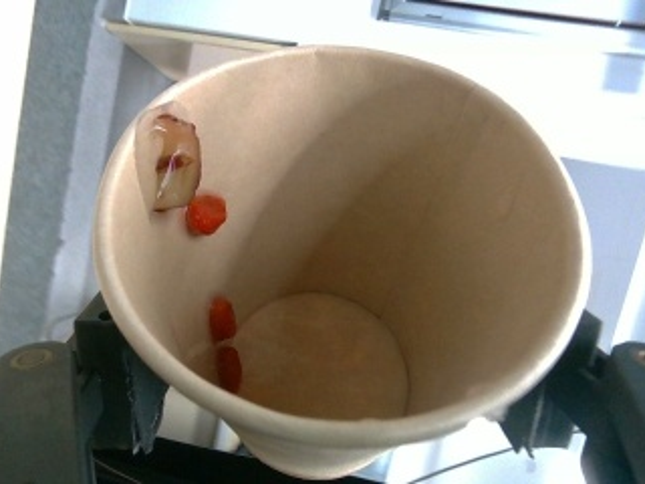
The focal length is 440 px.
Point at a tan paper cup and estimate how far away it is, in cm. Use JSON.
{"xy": [396, 257], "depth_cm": 14.0}
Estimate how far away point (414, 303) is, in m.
0.138
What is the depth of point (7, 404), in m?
0.058
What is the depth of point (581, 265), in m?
0.063
